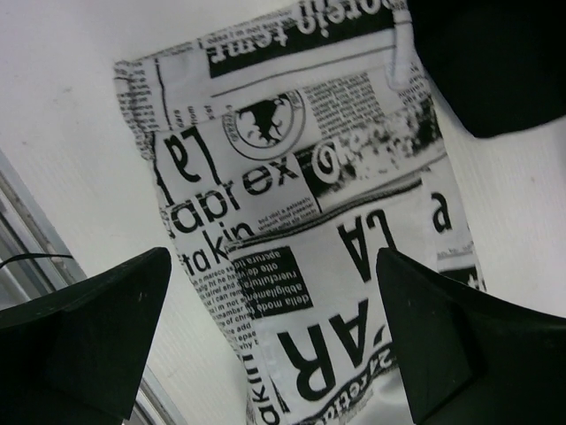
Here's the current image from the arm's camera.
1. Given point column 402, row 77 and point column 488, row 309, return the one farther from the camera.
Point column 402, row 77.
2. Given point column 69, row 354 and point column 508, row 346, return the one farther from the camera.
Point column 69, row 354.
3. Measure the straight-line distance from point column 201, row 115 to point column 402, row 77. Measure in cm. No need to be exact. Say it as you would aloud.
Twelve centimetres.
